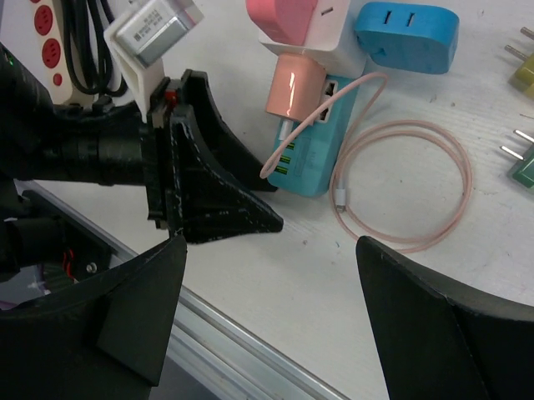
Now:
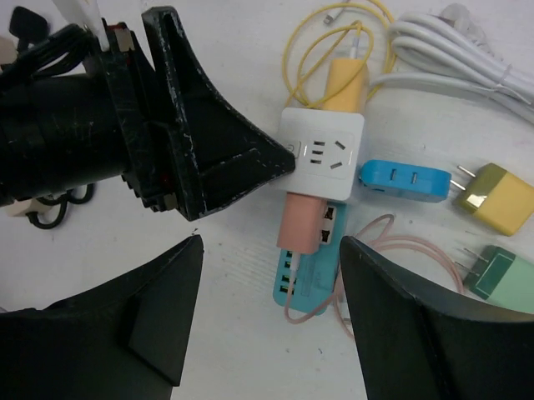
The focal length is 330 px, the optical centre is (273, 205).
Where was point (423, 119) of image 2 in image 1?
out of view
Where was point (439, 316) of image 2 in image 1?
on the gripper
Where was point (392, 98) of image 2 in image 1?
out of view
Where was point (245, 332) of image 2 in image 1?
hidden
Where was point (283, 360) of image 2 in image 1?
[296, 251]
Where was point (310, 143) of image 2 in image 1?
out of view
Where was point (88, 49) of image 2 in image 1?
moved
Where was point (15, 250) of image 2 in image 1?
hidden
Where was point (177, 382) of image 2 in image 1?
on the gripper
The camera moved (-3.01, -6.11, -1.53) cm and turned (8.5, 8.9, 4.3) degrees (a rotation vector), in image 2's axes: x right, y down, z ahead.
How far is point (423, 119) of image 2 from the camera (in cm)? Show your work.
Same point in image 1: out of view, so can't triangulate
Estimated depth: about 28.7 cm
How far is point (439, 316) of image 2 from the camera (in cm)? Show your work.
Same point in image 1: it moves with the camera, so can't triangulate
Estimated depth: about 6.1 cm
